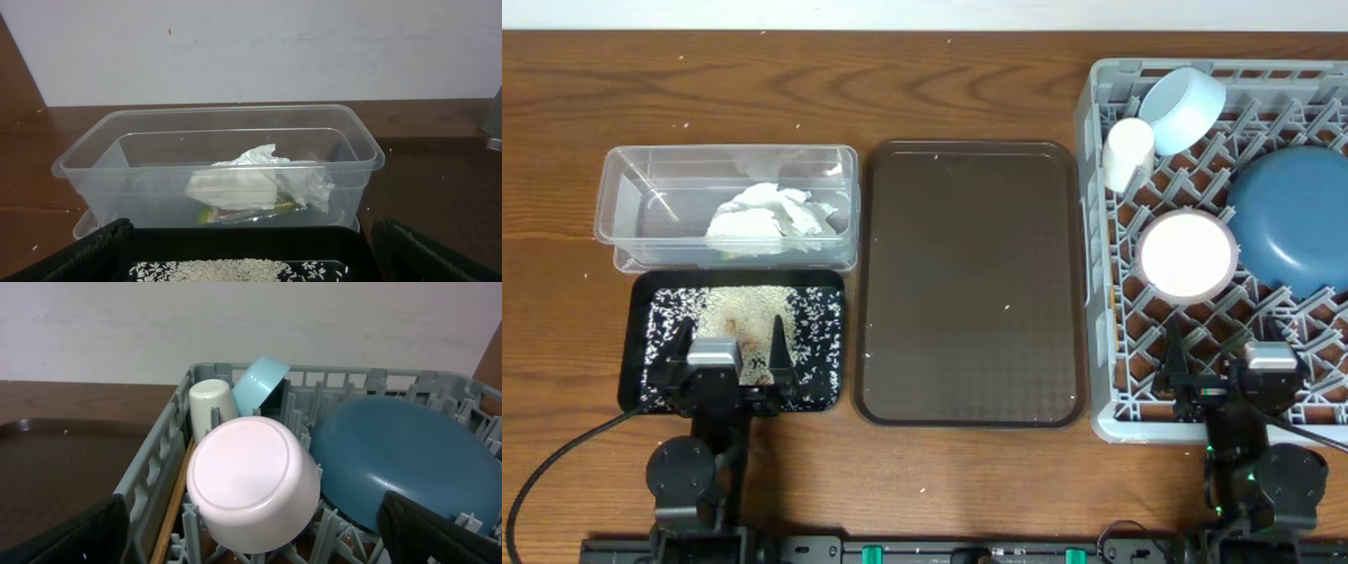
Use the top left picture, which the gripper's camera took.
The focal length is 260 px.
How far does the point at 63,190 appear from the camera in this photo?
1.204ft

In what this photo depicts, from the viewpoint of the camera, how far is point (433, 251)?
0.065 meters

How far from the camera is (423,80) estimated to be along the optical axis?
1.933 ft

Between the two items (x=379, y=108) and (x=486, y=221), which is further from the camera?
(x=379, y=108)

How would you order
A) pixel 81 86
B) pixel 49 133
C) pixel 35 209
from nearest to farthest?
pixel 35 209 < pixel 49 133 < pixel 81 86

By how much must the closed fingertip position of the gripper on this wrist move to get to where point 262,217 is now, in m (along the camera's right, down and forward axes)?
(0.011, 0.046, 0.173)

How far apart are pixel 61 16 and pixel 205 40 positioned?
12.07 inches

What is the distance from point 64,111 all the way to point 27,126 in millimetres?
88

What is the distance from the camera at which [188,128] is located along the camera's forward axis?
351 mm

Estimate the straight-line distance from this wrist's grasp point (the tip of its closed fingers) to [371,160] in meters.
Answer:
0.169

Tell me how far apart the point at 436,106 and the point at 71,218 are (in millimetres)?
712

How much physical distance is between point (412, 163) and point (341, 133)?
0.501 ft

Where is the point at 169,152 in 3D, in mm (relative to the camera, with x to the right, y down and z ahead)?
(-121, 17, 369)

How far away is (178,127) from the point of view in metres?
0.349

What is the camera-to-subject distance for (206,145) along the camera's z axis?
1.205 ft

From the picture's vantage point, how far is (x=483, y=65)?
1.875ft

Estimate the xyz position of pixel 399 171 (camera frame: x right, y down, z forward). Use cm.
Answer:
(21.5, 4.5, 37.4)

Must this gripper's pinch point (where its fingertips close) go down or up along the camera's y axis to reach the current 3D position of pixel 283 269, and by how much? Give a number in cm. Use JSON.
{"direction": "down", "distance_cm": 9.2}

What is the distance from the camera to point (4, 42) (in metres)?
0.547

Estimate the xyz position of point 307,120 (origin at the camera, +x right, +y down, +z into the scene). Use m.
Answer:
(0.073, -0.029, 0.341)

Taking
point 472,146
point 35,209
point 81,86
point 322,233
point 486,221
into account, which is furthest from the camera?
point 81,86

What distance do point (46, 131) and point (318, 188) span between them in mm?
580

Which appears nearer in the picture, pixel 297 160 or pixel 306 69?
pixel 297 160

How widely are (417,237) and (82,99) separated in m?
0.741

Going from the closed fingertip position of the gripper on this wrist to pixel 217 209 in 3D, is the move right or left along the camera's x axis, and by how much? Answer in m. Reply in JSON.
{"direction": "left", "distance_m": 0.037}

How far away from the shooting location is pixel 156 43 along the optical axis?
1.834 ft

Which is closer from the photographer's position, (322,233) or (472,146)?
(322,233)
